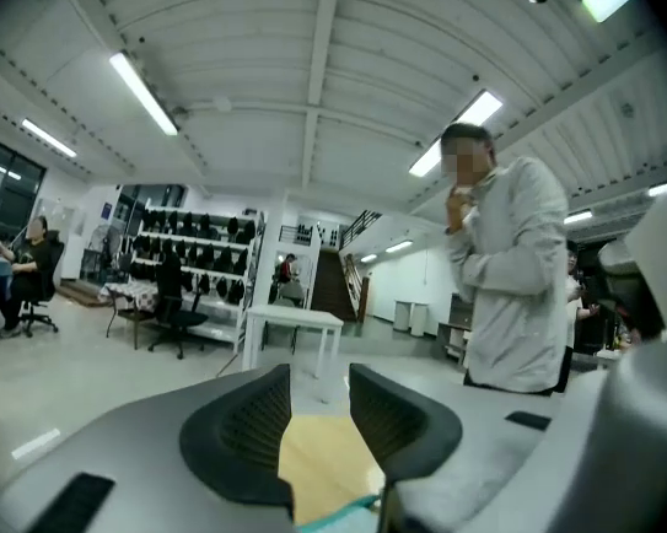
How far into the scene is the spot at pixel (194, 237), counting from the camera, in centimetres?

226.6

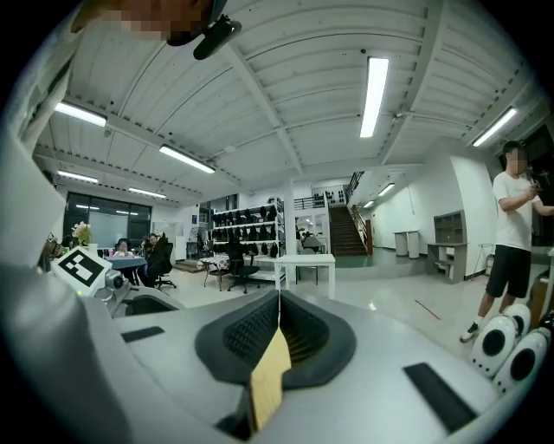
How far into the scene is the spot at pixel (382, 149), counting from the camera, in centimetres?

227.9

